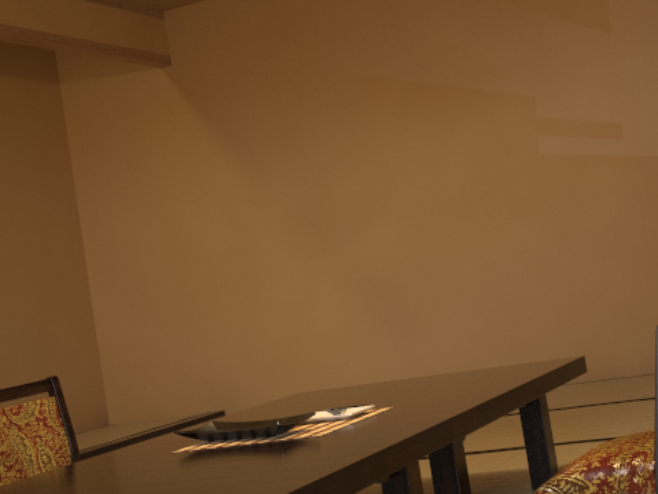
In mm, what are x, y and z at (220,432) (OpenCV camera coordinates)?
(-255, 438, 2929)

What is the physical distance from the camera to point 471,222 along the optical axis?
6555mm

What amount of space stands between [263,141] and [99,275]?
1411 millimetres

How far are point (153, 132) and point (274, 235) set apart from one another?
1.03 m

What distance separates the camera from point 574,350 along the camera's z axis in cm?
632

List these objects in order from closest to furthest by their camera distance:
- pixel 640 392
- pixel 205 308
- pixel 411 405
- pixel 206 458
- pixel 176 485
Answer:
1. pixel 176 485
2. pixel 206 458
3. pixel 411 405
4. pixel 640 392
5. pixel 205 308

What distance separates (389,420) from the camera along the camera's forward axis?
9.21 ft

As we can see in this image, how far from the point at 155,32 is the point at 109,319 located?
70.3 inches

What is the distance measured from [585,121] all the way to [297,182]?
1725mm

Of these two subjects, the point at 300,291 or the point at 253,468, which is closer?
the point at 253,468

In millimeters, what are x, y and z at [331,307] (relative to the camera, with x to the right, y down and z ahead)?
(18, 342, 6953)

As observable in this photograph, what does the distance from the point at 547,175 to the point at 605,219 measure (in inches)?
15.2

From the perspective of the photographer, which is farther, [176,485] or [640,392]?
[640,392]

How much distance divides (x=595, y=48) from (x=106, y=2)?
2.73 m

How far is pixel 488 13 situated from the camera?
646 cm

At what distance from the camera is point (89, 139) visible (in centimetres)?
767

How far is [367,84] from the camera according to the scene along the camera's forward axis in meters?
6.80

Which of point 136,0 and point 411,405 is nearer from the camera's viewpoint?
point 411,405

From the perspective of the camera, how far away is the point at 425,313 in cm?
670

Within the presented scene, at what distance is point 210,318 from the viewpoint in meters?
7.32

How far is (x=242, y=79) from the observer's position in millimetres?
7161

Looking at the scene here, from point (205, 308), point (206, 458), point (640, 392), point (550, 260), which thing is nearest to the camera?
point (206, 458)

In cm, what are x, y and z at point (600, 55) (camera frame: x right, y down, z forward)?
(141, -99, 620)
